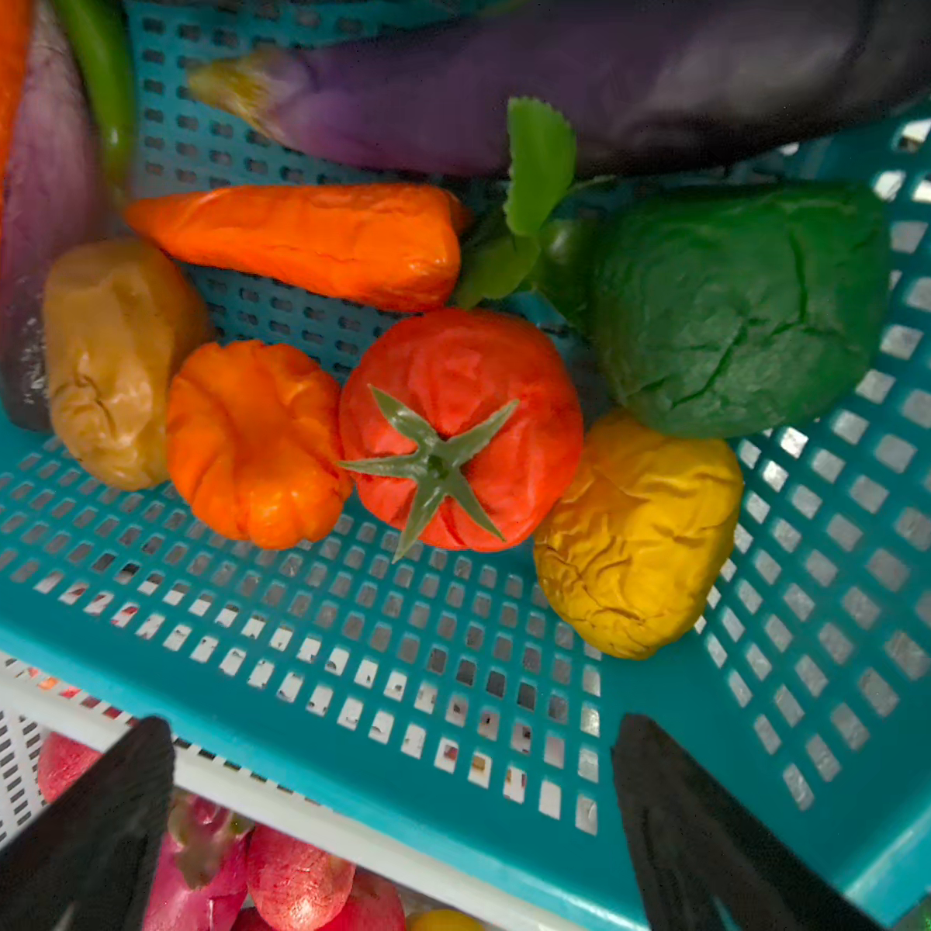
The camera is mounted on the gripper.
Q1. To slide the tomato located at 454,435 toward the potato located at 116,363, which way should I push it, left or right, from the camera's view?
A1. left

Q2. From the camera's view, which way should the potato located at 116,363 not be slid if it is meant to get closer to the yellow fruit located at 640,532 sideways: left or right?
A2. left

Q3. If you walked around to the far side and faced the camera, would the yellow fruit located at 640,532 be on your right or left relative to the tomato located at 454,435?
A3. left

